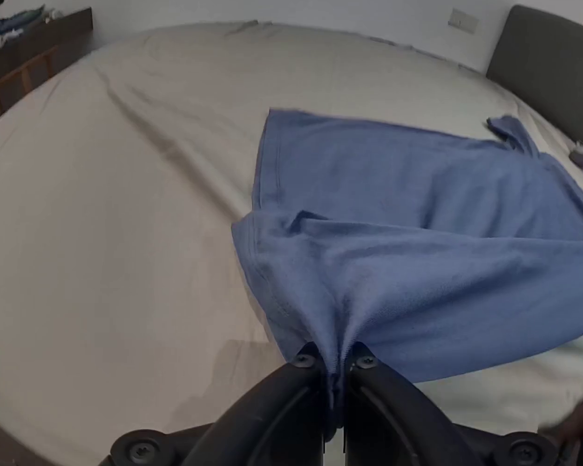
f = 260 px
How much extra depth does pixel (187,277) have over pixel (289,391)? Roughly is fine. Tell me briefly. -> The additional distance from the camera to pixel (187,277), beyond pixel (289,391), is 13 cm.
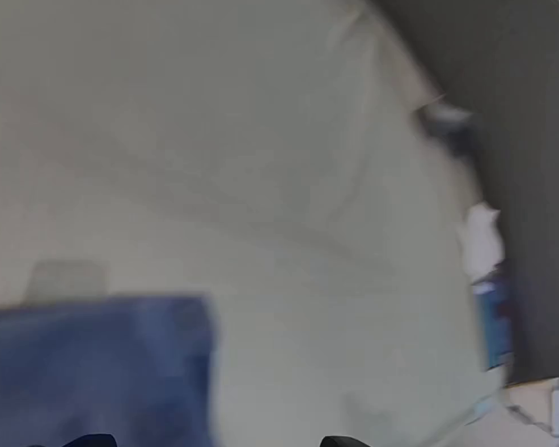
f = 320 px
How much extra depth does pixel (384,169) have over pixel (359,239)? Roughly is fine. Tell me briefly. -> The additional distance from the camera to pixel (384,169), beyond pixel (359,239), is 9 cm.
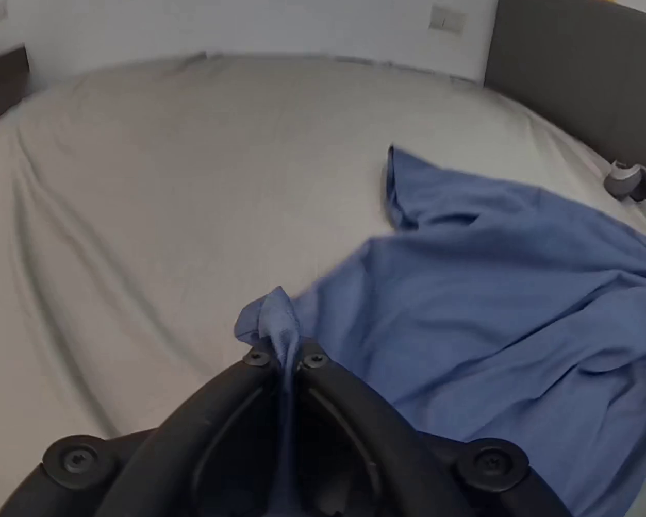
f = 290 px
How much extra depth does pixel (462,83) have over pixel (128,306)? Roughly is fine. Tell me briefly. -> The additional distance from the camera to pixel (462,83), beyond pixel (128,306), is 86 cm.
